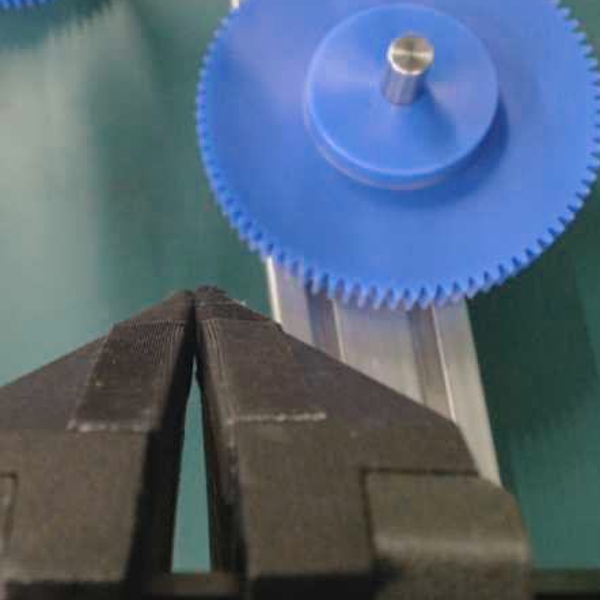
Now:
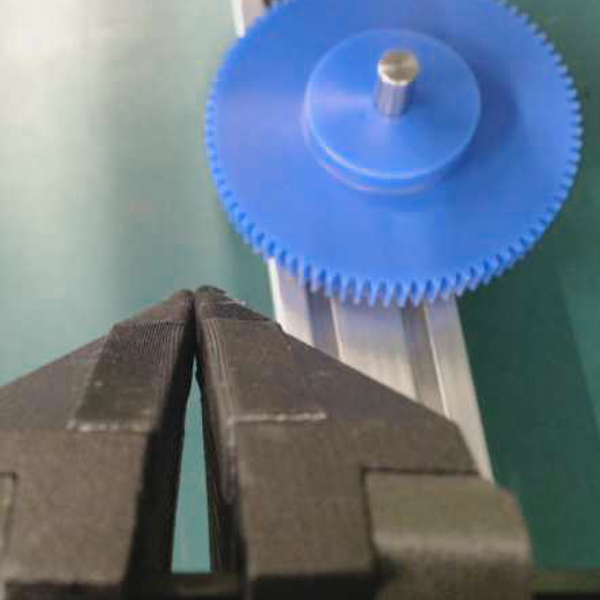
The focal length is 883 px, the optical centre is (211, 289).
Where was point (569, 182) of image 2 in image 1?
[592, 177]
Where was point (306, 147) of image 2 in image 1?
[306, 136]
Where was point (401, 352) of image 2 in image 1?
[407, 356]
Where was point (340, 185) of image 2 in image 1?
[343, 179]
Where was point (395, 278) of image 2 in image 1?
[403, 284]
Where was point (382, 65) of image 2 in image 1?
[392, 51]
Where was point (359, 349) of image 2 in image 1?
[362, 352]
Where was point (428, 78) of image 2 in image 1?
[442, 64]
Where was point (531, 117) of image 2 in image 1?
[552, 104]
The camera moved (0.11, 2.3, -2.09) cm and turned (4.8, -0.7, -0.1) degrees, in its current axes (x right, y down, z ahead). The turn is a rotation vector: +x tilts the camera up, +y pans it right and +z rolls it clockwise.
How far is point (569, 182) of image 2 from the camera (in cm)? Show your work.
Match in image 1: (592, 177)
Lens distortion: small
With the camera's turn undone = (592, 177) rotated by (-4.8, 0.7, 0.1) degrees = (602, 252)
Shift in y = 252 - 182 = 70 px
Pixels from centre = 252 - 289 = -37 px
Depth = (focal length * move down - pixels from centre * move ahead) / shift = (883 * 2.3 - (-37) * (-2.09)) / 70 = (2030.9 - 77.33) / 70 = 1953.57 / 70 = 27.9 cm
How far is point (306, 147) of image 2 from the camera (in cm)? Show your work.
Match in image 1: (306, 136)
Lens distortion: small
With the camera's turn undone = (306, 136) rotated by (-4.8, 0.7, 0.1) degrees = (316, 211)
Shift in y = 211 - 147 = 64 px
Pixels from centre = 211 - 289 = -78 px
Depth = (focal length * move down - pixels from centre * move ahead) / shift = (883 * 2.3 - (-78) * (-2.09)) / 64 = (2030.9 - 163.02) / 64 = 1867.88 / 64 = 29.2 cm
